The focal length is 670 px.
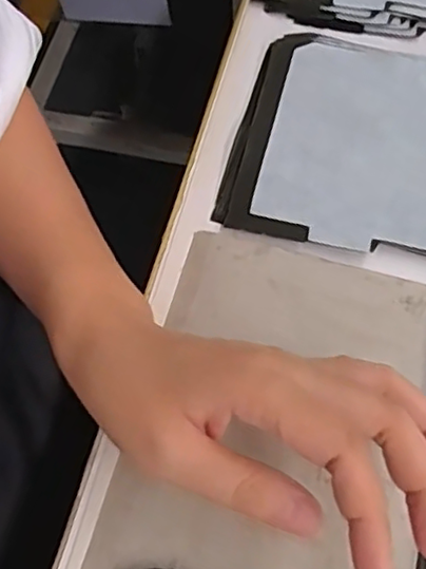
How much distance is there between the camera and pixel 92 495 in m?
0.298

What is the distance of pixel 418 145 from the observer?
364 mm

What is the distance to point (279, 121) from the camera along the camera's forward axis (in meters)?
0.369

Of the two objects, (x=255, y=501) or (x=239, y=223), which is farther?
(x=239, y=223)

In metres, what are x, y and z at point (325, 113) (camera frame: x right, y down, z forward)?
(0.063, -0.096, 0.373)

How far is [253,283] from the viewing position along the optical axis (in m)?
0.338

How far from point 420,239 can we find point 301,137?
0.278ft

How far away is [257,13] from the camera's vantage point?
415mm

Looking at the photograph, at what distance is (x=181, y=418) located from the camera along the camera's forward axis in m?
0.246

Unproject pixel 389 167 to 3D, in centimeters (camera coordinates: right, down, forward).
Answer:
(9.4, -6.3, 35.6)

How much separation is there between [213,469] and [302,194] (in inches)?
6.39

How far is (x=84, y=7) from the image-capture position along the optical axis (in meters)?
0.832

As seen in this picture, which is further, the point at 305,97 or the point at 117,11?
the point at 117,11

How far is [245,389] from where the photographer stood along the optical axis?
0.237 metres

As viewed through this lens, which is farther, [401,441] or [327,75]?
[327,75]

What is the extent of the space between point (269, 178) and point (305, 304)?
7.1 centimetres

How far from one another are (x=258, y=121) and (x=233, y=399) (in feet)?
0.630

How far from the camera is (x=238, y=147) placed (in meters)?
0.370

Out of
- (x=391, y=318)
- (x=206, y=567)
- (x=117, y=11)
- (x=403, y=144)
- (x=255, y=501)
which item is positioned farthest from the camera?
(x=117, y=11)

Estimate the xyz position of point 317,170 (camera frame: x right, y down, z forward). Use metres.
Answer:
(0.056, -0.061, 0.355)

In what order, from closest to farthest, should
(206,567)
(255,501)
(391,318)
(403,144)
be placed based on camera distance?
(255,501)
(206,567)
(391,318)
(403,144)

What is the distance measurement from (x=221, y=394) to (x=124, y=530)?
0.311 ft

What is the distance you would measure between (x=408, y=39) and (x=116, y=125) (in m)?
0.764
